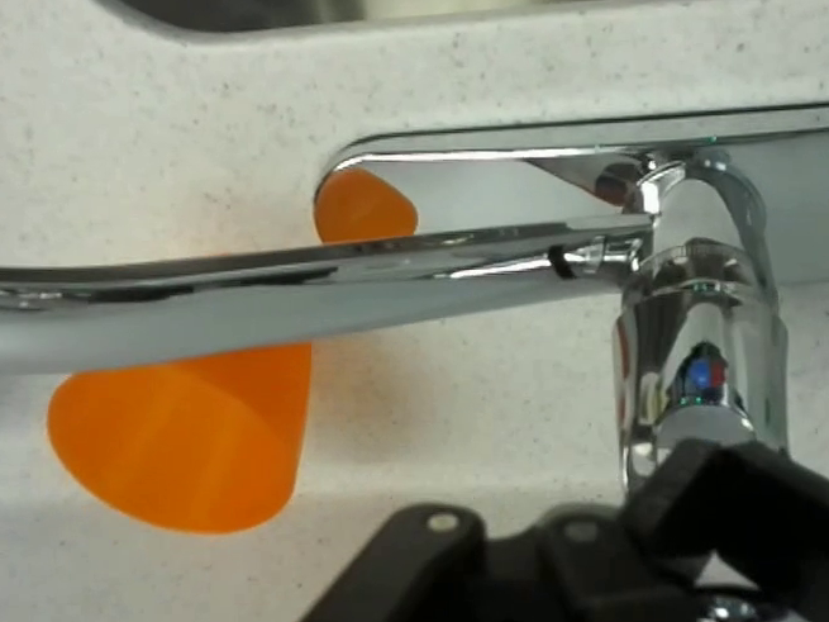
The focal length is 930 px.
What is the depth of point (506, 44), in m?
0.283
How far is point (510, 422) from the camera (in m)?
0.388
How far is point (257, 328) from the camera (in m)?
0.215
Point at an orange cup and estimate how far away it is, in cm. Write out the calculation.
Pixel: (186, 444)
Edges: (62, 467), (304, 432)
Apparent size = sqrt((304 - 62)^2 + (467 - 432)^2) = 245 px
Actual size: about 7.8 cm
Depth = focal length * actual size / apparent size = 930 * 7.8 / 245 = 29.6 cm
